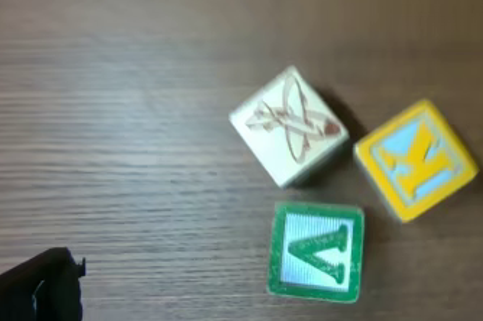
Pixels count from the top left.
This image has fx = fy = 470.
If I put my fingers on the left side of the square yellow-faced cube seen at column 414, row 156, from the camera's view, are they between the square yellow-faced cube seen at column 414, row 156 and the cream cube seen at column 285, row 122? Yes.
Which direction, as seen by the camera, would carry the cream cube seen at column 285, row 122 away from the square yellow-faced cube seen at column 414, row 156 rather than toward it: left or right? Left.
